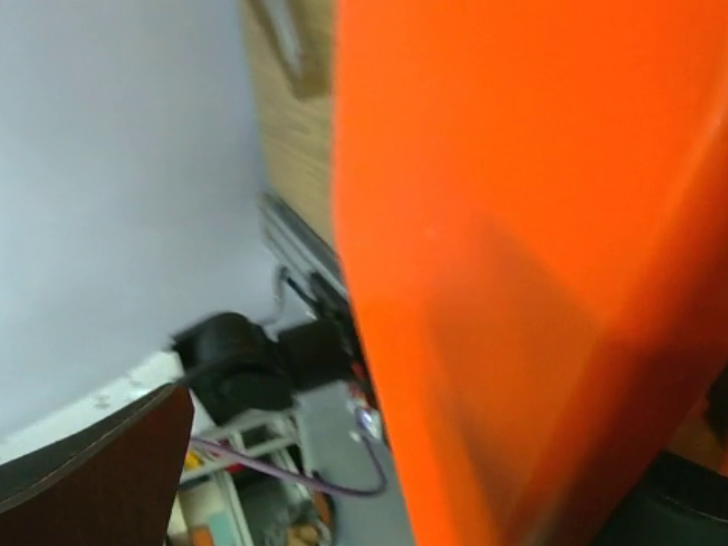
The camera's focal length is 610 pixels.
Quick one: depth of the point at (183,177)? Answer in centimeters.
72.6

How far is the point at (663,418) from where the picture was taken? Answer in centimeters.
7.0

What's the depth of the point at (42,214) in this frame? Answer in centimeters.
68.1

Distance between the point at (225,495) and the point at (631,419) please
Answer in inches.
99.4

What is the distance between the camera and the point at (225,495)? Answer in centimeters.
236.8

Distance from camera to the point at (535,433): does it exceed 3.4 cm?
yes

